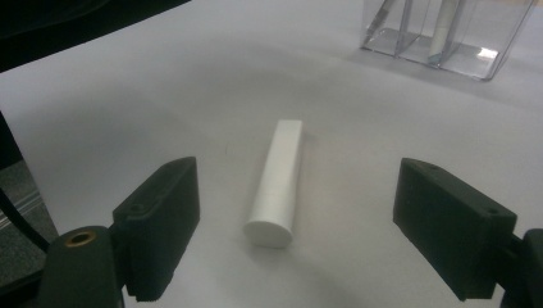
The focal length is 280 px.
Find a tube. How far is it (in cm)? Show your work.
Location: (278, 186)
Edge pixels: (259, 181), (296, 185)
Size in pixels = sqrt((296 - 259)^2 + (185 - 181)^2) = 37 px
Physical size: about 2.2 cm
Depth = focal length * physical size / size in pixels = 280 * 2.2 / 37 = 16.6 cm
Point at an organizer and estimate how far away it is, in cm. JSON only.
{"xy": [450, 39], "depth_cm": 23.6}
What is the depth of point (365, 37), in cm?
29.1
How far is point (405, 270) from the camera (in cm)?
14.1
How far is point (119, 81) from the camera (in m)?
0.31
